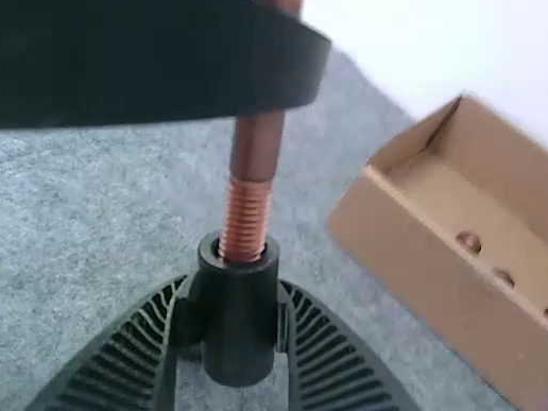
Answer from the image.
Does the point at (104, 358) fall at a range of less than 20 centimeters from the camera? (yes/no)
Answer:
yes
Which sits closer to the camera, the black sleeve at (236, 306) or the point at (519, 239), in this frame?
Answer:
The black sleeve at (236, 306) is in front.
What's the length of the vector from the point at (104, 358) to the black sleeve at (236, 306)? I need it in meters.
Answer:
About 0.03 meters, straight-line.
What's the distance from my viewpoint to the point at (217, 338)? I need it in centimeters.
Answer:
12 centimeters or so.
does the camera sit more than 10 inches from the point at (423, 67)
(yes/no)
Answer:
yes
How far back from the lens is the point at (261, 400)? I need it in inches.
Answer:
11 inches or so.
